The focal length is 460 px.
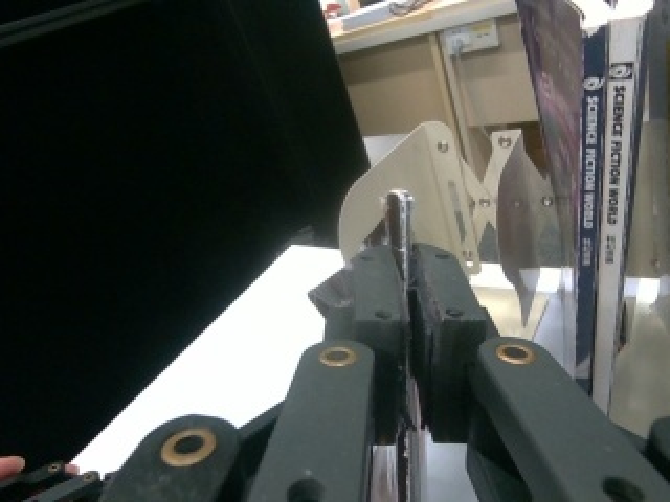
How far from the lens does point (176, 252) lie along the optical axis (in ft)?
4.65

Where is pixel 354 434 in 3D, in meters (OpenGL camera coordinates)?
(0.002, -0.022, -0.055)

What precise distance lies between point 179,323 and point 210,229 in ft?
1.03

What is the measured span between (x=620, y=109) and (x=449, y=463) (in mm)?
259

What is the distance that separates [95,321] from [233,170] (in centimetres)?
63.1

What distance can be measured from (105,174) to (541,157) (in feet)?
5.22

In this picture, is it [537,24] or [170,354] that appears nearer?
[537,24]

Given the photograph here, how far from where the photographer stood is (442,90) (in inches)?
61.90

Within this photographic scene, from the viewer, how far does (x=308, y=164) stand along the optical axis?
160.5 cm

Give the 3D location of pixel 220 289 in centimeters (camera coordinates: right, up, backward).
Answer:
(-38.7, -13.2, -157.2)

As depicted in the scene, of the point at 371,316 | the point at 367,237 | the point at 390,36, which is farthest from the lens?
the point at 390,36

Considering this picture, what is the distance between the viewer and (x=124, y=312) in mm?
1296

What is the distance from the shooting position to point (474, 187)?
383mm

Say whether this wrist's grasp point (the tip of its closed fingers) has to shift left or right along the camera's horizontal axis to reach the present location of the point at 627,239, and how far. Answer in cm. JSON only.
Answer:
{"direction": "right", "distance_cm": 8.7}

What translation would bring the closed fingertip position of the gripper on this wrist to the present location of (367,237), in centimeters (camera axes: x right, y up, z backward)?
(1.0, 1.9, -22.8)

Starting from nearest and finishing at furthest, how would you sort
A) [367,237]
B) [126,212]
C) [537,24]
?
[537,24] < [367,237] < [126,212]

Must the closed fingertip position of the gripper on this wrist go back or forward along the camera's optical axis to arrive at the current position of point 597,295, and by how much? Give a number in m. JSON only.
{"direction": "forward", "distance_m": 0.056}

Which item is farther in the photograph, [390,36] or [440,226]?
[390,36]

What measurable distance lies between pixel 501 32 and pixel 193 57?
3.060ft

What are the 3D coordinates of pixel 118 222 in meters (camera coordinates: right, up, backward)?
(-0.586, 0.076, -1.262)

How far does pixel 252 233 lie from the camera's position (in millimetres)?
1657

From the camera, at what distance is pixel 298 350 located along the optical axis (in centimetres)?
45.8

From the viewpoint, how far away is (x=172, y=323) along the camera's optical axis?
142.9cm

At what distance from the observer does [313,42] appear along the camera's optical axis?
133.4 cm

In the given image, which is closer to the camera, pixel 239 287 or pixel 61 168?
pixel 61 168

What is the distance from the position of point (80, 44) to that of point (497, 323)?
48.02 inches

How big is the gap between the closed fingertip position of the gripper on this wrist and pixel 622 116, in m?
0.09
